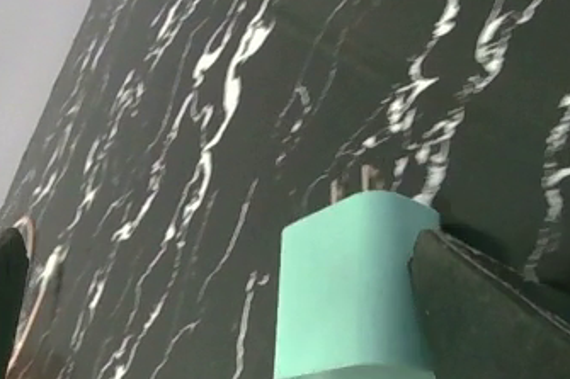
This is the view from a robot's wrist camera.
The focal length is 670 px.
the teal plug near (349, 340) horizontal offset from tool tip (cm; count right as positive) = 2.8
